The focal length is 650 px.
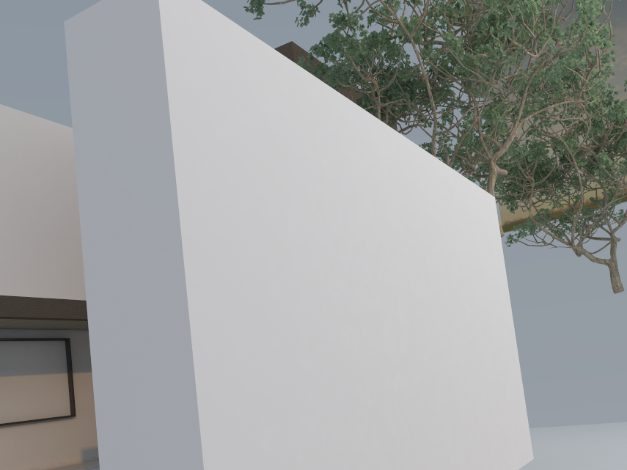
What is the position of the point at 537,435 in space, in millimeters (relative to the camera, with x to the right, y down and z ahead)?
(4408, 3921, 12264)

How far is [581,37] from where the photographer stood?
785 cm

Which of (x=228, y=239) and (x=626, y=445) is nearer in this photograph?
(x=228, y=239)

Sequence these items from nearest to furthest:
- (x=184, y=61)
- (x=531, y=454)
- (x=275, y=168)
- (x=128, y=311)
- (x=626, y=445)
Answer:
1. (x=128, y=311)
2. (x=184, y=61)
3. (x=275, y=168)
4. (x=531, y=454)
5. (x=626, y=445)

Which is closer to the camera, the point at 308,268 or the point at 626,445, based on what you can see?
the point at 308,268

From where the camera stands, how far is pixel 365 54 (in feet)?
24.6

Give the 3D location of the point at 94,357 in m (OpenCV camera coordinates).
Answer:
(-0.79, 0.44, 2.33)

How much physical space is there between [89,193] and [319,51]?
6.58 metres

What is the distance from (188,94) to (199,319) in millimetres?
810

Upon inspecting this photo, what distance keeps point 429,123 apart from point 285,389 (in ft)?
24.9

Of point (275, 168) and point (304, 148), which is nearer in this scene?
point (275, 168)

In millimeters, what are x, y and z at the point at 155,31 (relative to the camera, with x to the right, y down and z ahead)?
(-544, -698, 2363)

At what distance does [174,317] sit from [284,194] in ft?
2.81

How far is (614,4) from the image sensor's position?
61.6 ft

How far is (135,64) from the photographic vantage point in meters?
2.40

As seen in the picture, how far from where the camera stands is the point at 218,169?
2.45m

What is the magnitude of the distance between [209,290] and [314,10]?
5.52 meters

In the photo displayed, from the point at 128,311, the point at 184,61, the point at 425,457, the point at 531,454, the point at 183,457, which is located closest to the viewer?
the point at 183,457

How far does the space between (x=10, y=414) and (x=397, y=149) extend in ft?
26.4

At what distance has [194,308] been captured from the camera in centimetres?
215

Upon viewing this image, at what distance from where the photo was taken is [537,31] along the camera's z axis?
24.0 feet

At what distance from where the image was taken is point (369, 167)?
363 cm

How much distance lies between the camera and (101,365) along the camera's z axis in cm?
231
